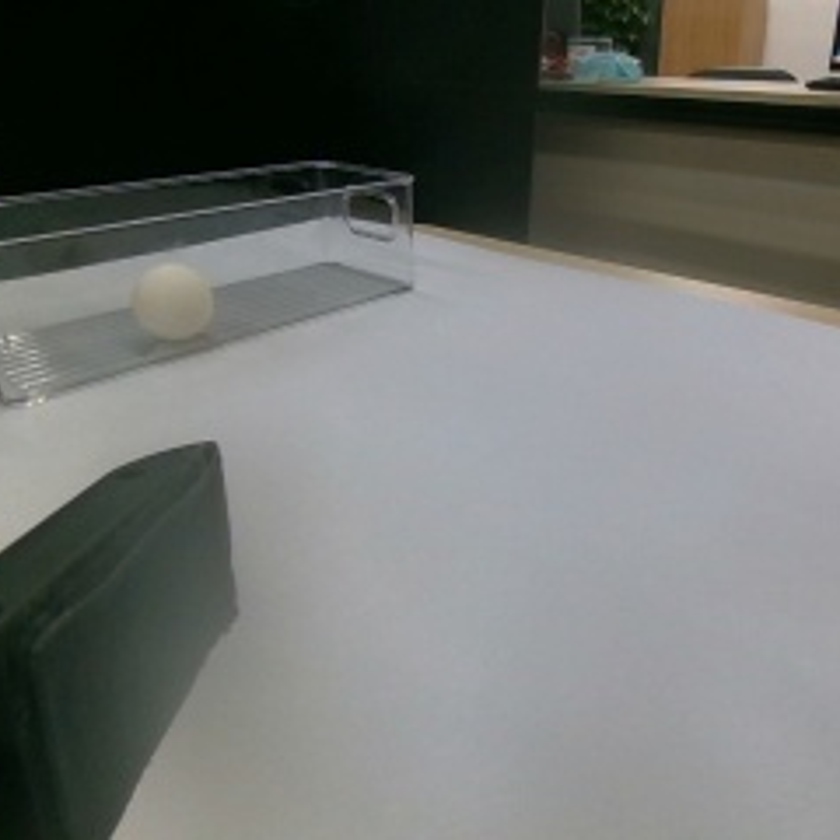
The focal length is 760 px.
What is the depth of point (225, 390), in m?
0.362
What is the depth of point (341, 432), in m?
0.326
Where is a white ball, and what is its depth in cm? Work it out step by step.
Pixel: (173, 306)
Edge pixels: (134, 301), (211, 301)
Size in the image = 211 - 134 = 77 px
Actual size ≈ 3.6 cm
Depth = focal length * actual size / size in the image = 760 * 3.6 / 77 = 35.5 cm
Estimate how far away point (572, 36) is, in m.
2.112
